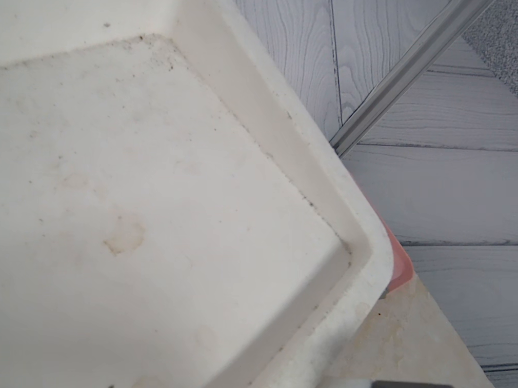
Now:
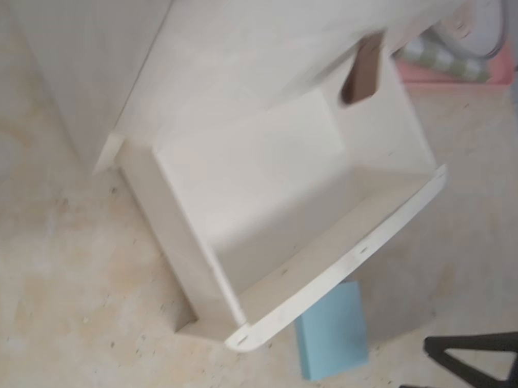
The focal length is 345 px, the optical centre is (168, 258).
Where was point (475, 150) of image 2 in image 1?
[404, 348]
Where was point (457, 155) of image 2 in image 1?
[388, 364]
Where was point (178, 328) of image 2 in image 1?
out of view
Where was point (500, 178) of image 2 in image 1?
[441, 362]
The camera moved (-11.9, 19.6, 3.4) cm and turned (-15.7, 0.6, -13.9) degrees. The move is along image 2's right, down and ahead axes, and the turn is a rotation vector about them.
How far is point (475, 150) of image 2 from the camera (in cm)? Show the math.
Same point in image 1: (404, 348)
Lens distortion: small, but non-square pixels can throw off triangulation
Depth ≈ 47.0 cm
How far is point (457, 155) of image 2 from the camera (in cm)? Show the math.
Same point in image 1: (388, 364)
Lens distortion: small, but non-square pixels can throw off triangulation
Depth ≈ 45.2 cm
